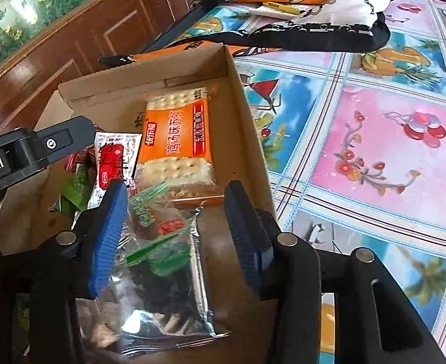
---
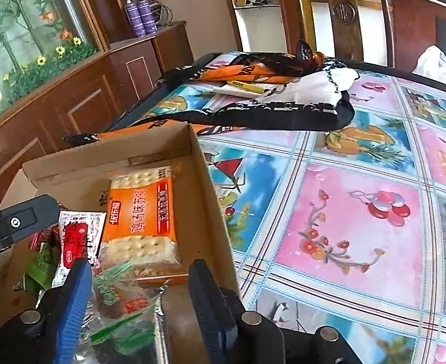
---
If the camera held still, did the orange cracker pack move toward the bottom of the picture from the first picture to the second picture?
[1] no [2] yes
2
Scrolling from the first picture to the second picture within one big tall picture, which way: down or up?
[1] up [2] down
1
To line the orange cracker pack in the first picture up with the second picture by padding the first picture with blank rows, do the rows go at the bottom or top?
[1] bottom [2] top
2
